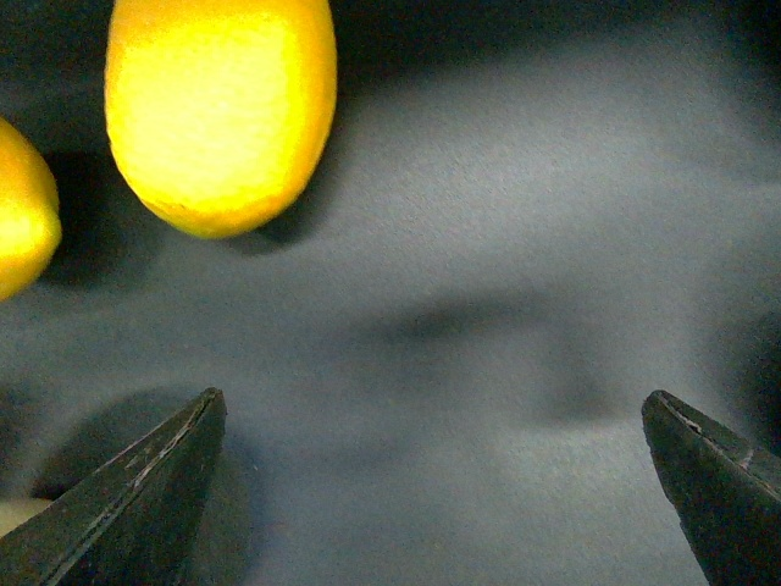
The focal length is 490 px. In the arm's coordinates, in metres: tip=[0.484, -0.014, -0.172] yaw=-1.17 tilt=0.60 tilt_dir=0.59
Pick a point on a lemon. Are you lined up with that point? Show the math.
Lemon: at (221, 110)
Spot straight below the gripper: (437, 378)
Gap right in the picture ~ -0.054 m
Gap up in the picture ~ 0.071 m
Picture right, in the arm's axes = (cos(yaw), sin(yaw)) = (cos(-1.17), sin(-1.17)) = (0.390, -0.921)
Picture up, in the arm's axes = (-sin(yaw), cos(yaw)) = (0.921, 0.390)
Move = gap right * picture right + gap up * picture up = -0.054 * (0.390, -0.921) + 0.071 * (0.921, 0.390) = (0.044, 0.077) m
Goal = tip + move = (0.484, -0.014) + (0.044, 0.077) = (0.528, 0.063) m
Length of the move = sqrt(0.044**2 + 0.077**2) = 0.089 m
Lined up (within 0.02 m)? 0.089 >= 0.02, so no
